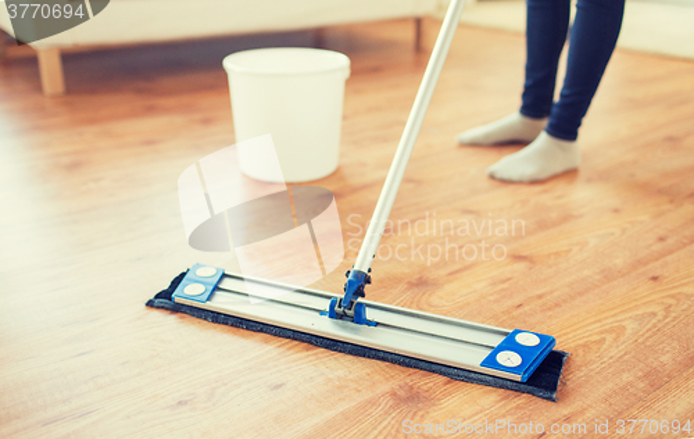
| the microfiber mop cloth @ (530, 385) camera range | 1.30 meters |
| the flat mop head @ (239, 316) z-depth | 1.41 meters |
| depth reading for the white plastic bucket @ (289, 109) | 1.80 meters |
| the white plastic bucket @ (289, 109) to the microfiber mop cloth @ (530, 385) dist | 0.76 meters |
| range offset the point at (306, 200) behind the point at (455, 277) | 0.25 meters |
| range the flat mop head @ (239, 316) to the point at (36, 31) | 1.29 meters |
